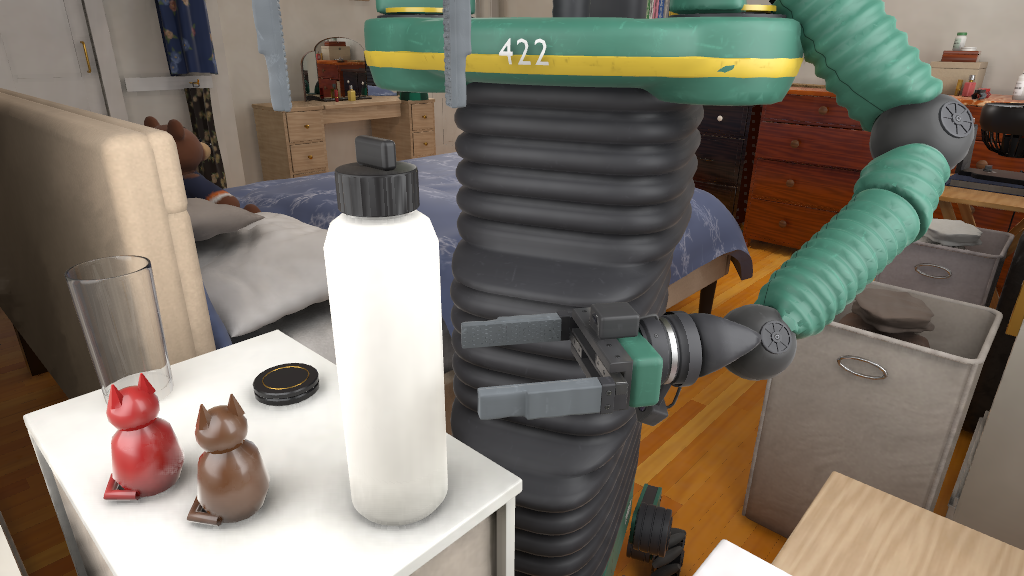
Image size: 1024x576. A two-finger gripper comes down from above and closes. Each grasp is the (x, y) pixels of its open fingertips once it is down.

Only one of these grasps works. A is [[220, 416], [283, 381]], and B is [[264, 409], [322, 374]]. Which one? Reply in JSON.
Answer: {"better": "B", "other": "finger_hits_object"}

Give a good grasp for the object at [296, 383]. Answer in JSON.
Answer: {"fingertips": [[246, 395], [326, 380]]}

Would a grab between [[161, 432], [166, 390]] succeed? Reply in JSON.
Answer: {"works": false, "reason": "slips"}

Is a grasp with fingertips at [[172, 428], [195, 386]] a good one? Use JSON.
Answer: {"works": false, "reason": "misses"}

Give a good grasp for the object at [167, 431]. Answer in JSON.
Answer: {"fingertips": [[109, 436], [161, 386]]}

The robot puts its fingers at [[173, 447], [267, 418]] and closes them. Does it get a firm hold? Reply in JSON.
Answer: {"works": true}

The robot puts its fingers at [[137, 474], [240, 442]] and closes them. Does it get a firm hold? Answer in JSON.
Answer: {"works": false, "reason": "misses"}

